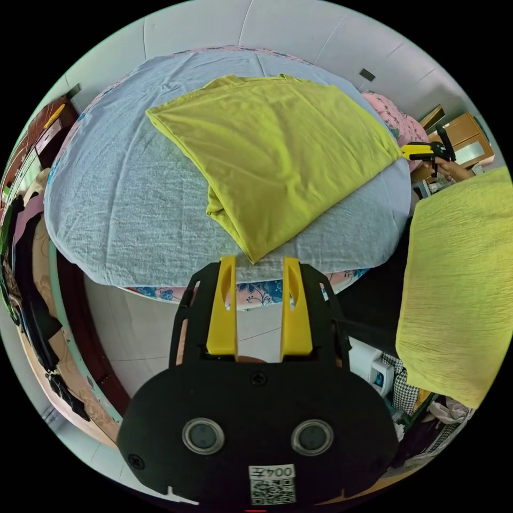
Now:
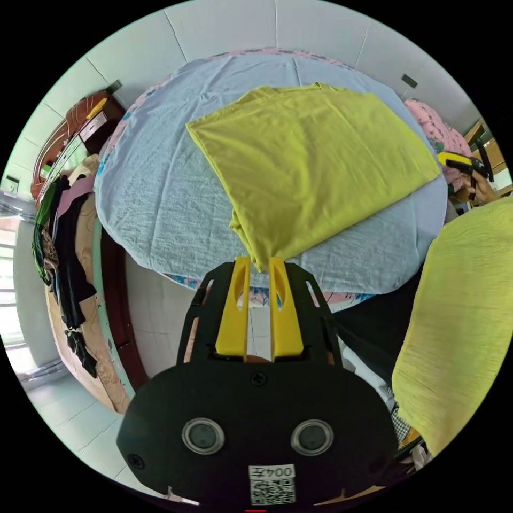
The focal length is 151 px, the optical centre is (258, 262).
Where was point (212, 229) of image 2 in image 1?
[184, 220]
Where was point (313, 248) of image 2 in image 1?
[306, 228]
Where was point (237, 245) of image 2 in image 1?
[218, 235]
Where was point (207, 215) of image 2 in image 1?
[174, 203]
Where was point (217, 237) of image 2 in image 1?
[191, 229]
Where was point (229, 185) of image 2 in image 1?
[203, 162]
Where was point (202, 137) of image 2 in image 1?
[165, 120]
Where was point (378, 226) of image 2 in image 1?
[359, 202]
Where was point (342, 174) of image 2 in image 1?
[319, 154]
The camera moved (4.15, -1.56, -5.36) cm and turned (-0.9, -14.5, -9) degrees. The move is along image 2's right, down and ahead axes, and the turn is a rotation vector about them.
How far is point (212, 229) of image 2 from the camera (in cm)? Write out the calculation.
Match in image 1: (184, 220)
Lens distortion: too large to triangulate
Depth ≈ 27.1 cm
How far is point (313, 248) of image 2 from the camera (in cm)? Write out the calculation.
Match in image 1: (306, 228)
Lens distortion: small
With the camera's turn undone = (306, 228) rotated by (0.9, 14.5, 9) degrees = (359, 233)
Parallax in x = 359 − 313 = 46 px
Pixels from centre = 359 − 258 = 101 px
Depth = (focal length × move right − pixels from centre × move ahead) ÷ parallax = (151 × 4.15 − 101 × (-5.36)) ÷ 46 = (626.65 − (-541.36)) ÷ 46 = 1168.01 ÷ 46 = 25.4 cm
